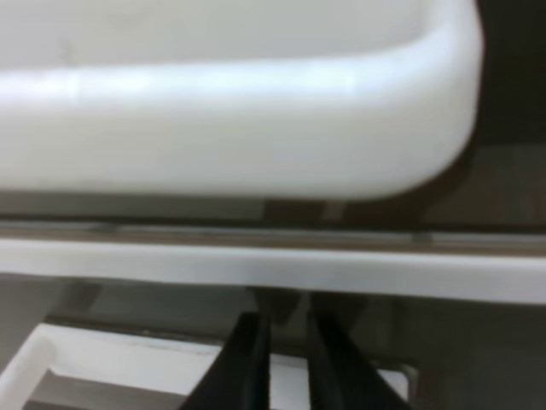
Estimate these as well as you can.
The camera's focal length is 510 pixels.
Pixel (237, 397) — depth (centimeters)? 7.9 centimetres
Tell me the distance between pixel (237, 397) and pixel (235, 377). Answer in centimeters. 0.6 centimetres
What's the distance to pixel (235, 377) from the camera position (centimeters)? 8.5 centimetres
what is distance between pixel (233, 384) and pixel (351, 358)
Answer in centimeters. 2.2 centimetres
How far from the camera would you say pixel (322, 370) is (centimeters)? 9.9 centimetres
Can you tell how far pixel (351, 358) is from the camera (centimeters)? 9.1 centimetres
